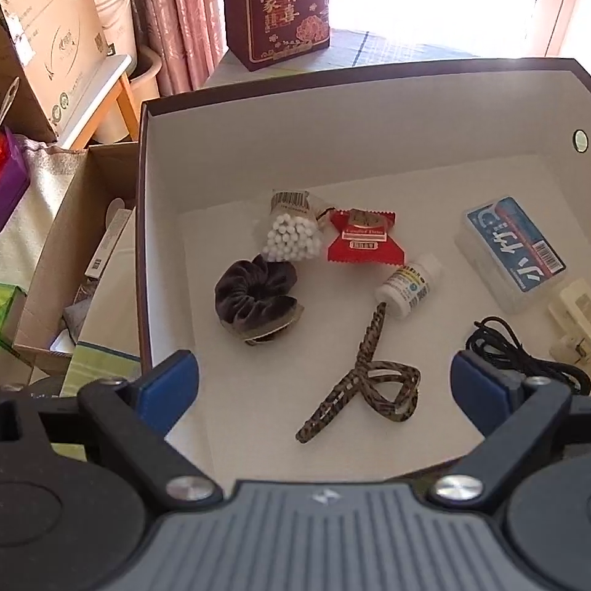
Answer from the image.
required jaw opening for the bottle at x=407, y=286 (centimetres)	2.9
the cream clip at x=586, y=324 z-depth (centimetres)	29.2
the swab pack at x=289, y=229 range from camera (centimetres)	29.3
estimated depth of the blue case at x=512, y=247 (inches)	12.8
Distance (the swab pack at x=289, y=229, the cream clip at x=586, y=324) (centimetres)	22.4
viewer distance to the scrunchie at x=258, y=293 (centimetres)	30.3
